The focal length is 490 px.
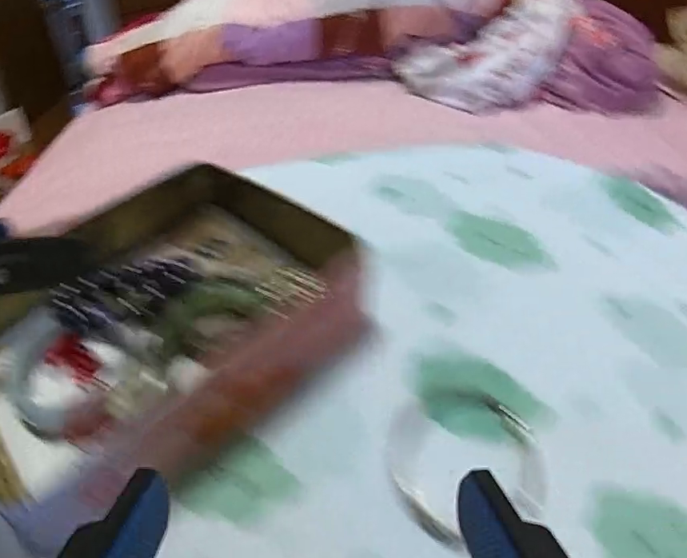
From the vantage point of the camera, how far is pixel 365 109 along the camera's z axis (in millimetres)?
899

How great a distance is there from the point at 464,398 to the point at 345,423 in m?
0.054

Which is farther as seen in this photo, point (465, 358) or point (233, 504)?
point (465, 358)

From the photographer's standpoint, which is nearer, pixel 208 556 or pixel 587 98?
pixel 208 556

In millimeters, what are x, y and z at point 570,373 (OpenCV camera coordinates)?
(110, 42, 214)

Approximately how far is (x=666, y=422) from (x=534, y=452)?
0.072 m

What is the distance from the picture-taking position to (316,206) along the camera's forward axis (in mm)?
336

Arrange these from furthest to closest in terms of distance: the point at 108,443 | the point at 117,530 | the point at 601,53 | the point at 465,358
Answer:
the point at 601,53, the point at 465,358, the point at 108,443, the point at 117,530

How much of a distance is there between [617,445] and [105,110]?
1.314 m

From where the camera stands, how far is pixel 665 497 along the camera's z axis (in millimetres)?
158

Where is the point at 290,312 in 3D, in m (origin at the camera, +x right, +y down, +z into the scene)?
(-0.021, 0.014, 0.197)

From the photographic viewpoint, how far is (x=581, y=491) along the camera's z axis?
16.8 centimetres

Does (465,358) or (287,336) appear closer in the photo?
(287,336)

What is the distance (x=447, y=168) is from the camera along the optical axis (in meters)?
0.362

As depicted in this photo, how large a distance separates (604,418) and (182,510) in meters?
0.187

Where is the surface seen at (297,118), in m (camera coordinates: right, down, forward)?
(-0.080, -0.302, 0.882)

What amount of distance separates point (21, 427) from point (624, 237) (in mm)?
370

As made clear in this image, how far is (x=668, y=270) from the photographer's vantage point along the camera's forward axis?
26.2cm

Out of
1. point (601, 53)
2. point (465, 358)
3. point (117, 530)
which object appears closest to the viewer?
point (117, 530)

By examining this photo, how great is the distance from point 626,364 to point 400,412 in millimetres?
120

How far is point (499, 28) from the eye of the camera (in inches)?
36.95

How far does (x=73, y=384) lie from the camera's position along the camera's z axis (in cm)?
21.6

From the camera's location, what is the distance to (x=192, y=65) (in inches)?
41.95
